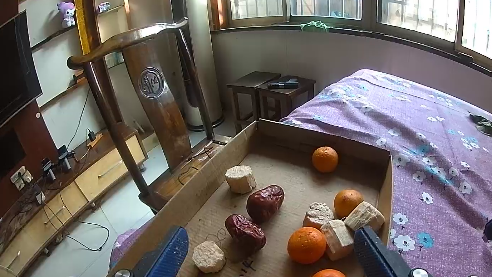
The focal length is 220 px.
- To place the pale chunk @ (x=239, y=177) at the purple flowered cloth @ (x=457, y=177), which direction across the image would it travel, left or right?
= right
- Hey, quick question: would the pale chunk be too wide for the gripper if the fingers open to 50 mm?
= No.
